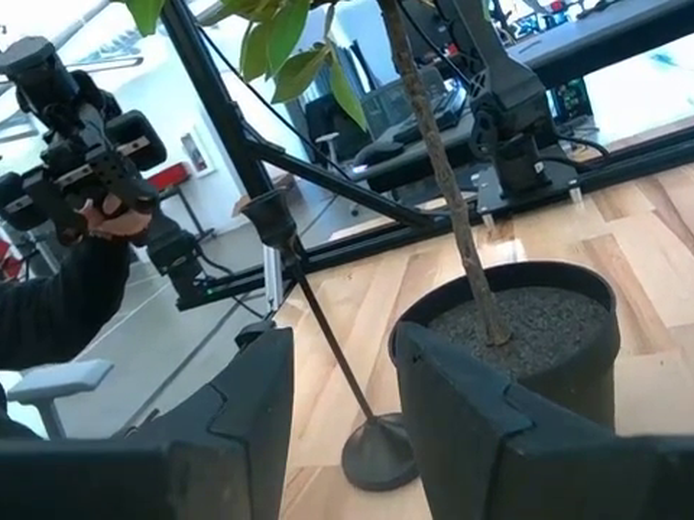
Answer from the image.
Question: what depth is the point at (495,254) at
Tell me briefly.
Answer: The camera is 56.8 centimetres from the point at (495,254).

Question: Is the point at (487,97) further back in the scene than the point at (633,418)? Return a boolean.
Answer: true

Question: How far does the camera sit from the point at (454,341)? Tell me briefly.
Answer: I'd say 28.8 centimetres.

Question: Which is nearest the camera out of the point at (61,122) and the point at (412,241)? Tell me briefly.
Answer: Pretty sure it's the point at (61,122).

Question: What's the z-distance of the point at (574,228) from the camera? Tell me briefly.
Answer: Looks like 54.9 centimetres.

